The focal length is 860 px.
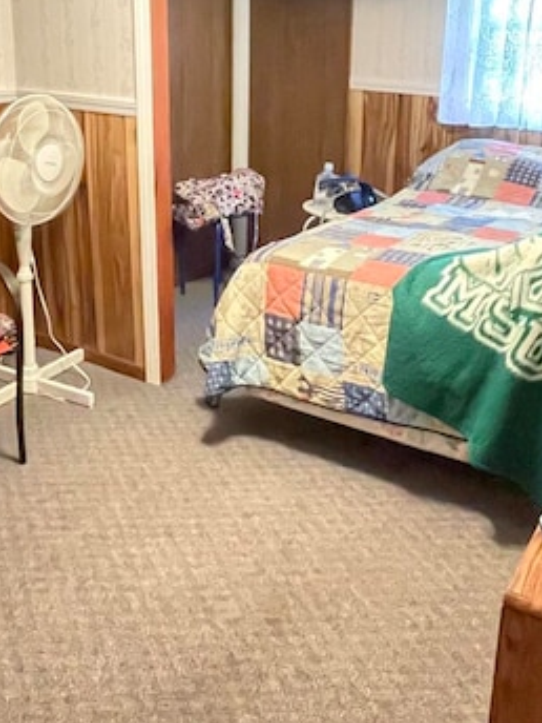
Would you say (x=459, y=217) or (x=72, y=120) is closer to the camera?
(x=72, y=120)

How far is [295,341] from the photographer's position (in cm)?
299

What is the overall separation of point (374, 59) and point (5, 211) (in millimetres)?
2869

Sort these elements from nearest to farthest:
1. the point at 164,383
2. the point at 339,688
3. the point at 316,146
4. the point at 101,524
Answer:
the point at 339,688 < the point at 101,524 < the point at 164,383 < the point at 316,146

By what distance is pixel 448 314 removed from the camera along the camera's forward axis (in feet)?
8.69

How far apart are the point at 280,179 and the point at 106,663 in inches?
147

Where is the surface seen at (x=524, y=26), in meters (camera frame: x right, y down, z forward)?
(1.39, -1.85, 4.47)

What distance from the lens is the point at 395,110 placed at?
16.7 feet

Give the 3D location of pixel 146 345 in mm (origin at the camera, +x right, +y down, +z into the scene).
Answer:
(-504, -86, 3527)

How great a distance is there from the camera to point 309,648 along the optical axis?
7.24 ft

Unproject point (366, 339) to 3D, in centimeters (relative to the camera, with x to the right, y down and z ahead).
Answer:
(32, -9, 284)

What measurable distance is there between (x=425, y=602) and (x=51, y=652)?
95 cm

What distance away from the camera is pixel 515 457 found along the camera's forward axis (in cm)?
260

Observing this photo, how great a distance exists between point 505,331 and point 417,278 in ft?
1.15

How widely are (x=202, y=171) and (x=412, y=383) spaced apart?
2.64 metres

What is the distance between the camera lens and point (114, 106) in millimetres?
3197

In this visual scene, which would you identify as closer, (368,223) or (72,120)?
(72,120)

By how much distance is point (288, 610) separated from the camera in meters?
2.33

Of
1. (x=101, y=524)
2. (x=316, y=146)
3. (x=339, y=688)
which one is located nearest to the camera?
(x=339, y=688)

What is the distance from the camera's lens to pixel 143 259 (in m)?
3.40

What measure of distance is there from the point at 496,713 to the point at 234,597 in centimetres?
101

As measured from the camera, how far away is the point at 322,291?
115 inches

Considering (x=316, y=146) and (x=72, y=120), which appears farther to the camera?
(x=316, y=146)
